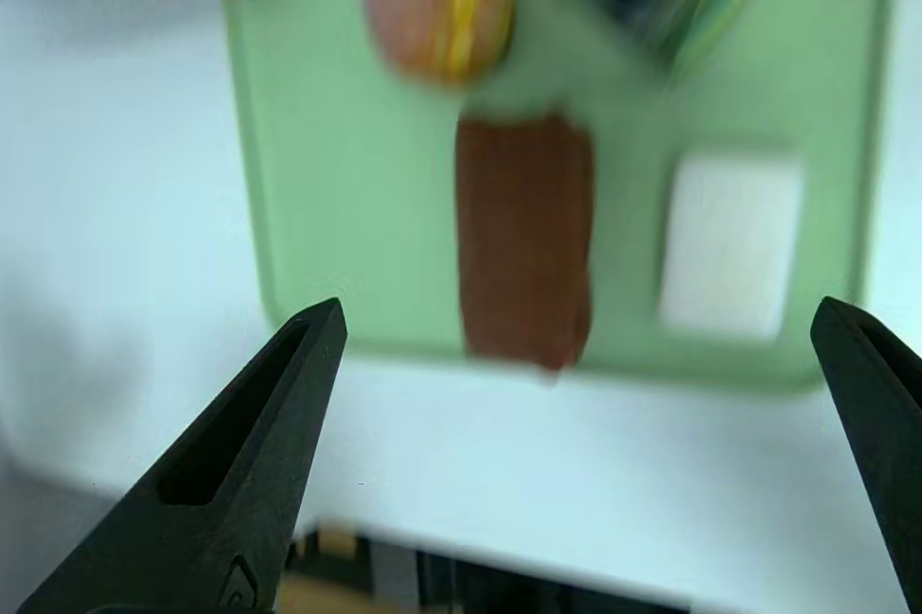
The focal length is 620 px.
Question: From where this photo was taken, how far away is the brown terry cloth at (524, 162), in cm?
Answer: Depth: 29.1 cm.

